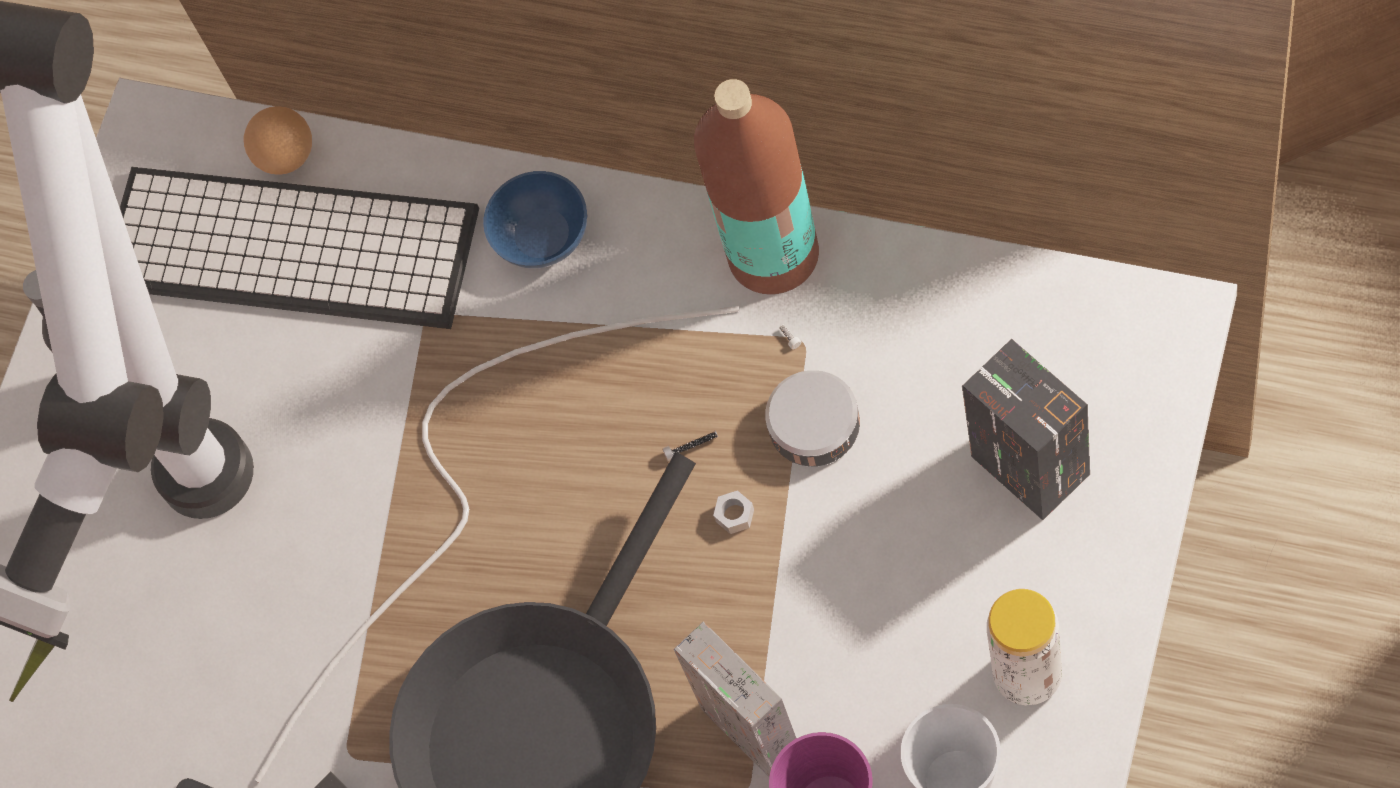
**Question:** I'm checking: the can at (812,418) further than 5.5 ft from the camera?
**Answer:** Yes

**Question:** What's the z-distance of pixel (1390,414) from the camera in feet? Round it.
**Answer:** About 11 ft

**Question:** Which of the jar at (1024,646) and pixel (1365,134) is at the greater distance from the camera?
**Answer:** Pixel (1365,134)

